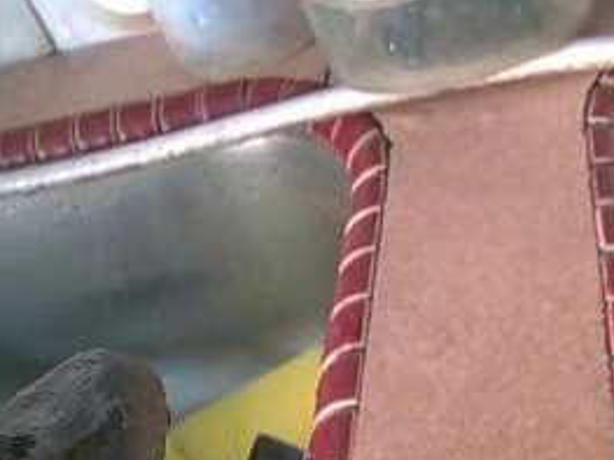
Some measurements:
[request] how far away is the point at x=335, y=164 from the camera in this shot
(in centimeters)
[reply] 35
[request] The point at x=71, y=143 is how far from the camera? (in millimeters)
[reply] 402
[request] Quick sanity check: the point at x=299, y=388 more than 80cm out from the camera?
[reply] no
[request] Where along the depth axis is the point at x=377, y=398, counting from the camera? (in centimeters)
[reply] 24
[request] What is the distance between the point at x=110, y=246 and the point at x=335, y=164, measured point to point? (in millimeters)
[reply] 122
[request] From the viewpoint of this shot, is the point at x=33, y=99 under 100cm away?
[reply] yes
